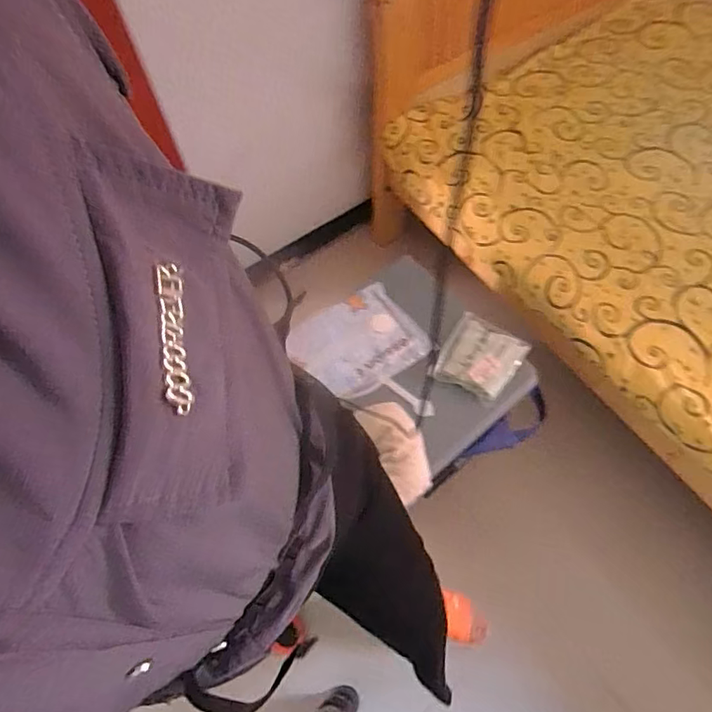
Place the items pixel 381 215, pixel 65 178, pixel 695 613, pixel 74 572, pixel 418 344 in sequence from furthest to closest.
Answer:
pixel 381 215, pixel 695 613, pixel 418 344, pixel 74 572, pixel 65 178

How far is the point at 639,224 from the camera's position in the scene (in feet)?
3.755

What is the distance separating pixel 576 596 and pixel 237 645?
1.134 metres

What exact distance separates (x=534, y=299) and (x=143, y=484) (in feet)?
3.417

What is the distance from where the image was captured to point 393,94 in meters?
1.258

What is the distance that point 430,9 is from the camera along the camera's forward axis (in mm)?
1108

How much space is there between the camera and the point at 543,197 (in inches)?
46.41

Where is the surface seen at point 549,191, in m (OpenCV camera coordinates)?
(0.453, -0.385, 1.189)

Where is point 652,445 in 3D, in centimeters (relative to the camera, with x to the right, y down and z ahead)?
(61.6, 18.5, 105.3)

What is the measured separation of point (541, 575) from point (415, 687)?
0.420 metres

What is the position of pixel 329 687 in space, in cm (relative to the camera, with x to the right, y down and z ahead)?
(-5.7, 71.2, 108.8)

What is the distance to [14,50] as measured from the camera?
127mm

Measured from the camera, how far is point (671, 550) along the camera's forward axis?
1.153 metres

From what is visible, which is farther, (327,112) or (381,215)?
(381,215)

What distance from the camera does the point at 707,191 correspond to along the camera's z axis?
46.01 inches

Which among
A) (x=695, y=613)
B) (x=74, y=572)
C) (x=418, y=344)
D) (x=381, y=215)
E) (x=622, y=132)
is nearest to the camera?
(x=74, y=572)

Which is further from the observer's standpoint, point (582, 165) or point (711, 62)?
point (711, 62)

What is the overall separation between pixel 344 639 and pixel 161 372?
47.15 inches

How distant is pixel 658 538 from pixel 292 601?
112.6cm

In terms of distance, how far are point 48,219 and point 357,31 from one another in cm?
122.0

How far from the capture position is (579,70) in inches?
53.47

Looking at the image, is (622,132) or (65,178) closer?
(65,178)

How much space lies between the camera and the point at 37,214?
0.130 m
